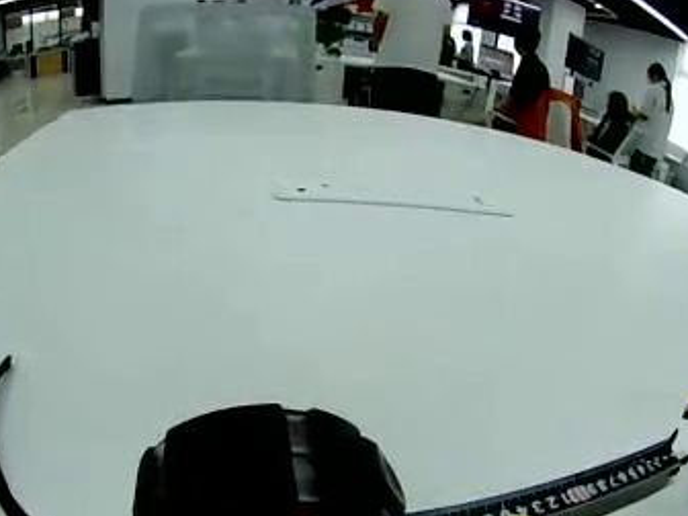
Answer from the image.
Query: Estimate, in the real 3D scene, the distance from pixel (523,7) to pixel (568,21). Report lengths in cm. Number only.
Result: 274.0
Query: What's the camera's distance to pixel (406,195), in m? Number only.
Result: 0.522
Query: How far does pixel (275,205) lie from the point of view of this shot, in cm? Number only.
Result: 44.2
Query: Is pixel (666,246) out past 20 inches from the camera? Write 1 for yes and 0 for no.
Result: 1
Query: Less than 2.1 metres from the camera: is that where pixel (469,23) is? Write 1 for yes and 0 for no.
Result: 0
